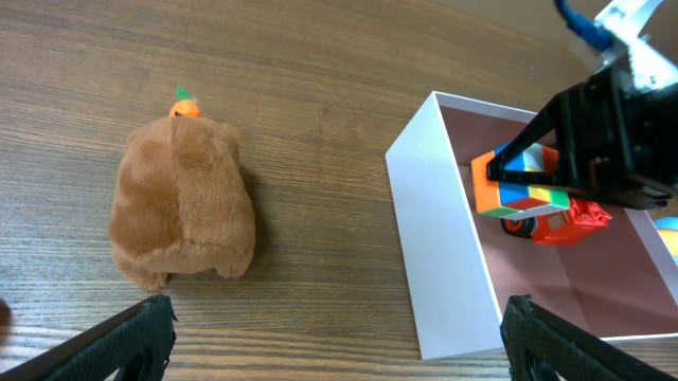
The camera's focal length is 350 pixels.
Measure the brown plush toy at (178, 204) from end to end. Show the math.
Actual size ≈ 9.0 cm
Opposite edges: (164, 117), (189, 272)
Size in pixels = √((189 − 164)² + (272 − 117)²) = 157 px
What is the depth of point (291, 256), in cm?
26.4
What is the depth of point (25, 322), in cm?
19.4
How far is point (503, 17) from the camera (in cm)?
59.9
